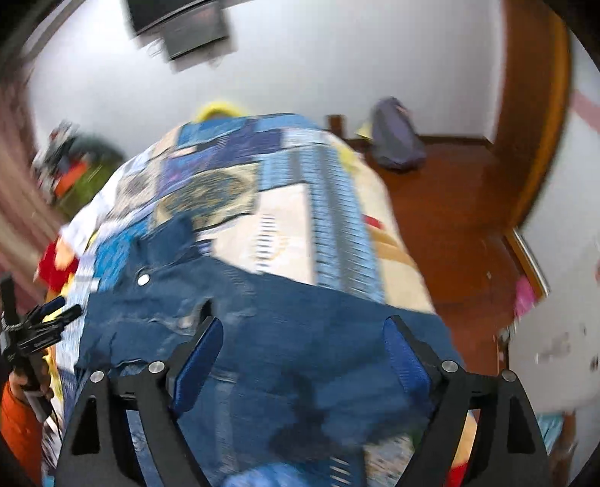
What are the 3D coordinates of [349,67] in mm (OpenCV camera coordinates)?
(307, -1111, 1128)

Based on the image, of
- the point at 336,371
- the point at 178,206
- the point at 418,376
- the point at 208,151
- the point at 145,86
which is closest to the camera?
the point at 418,376

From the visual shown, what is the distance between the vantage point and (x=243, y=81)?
46.32 inches

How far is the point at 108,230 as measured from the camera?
541mm

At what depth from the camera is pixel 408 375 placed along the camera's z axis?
7.4 cm

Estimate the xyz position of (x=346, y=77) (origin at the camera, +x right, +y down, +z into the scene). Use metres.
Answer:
(0.293, -1.065, 1.185)

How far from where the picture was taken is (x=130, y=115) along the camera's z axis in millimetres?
1170

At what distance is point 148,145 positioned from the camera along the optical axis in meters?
1.390

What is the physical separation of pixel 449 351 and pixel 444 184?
129.8 centimetres

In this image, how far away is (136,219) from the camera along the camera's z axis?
474 mm

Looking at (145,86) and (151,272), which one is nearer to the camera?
(151,272)

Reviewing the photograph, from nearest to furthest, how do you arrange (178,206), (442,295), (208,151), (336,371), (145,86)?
(336,371)
(178,206)
(208,151)
(442,295)
(145,86)

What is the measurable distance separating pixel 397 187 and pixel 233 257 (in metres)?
1.161

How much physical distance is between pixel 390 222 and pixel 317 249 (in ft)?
0.808

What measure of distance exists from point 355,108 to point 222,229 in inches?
55.54

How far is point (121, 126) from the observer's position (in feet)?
3.949

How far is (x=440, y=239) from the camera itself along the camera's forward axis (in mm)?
961

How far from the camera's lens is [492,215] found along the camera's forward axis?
38.89 inches

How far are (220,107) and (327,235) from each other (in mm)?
1437

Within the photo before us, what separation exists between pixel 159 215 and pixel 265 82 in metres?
1.223

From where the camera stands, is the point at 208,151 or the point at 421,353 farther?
the point at 208,151

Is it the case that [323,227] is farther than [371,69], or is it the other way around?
[371,69]

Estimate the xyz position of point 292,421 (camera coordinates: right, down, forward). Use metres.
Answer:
(-0.007, 0.154, 0.159)
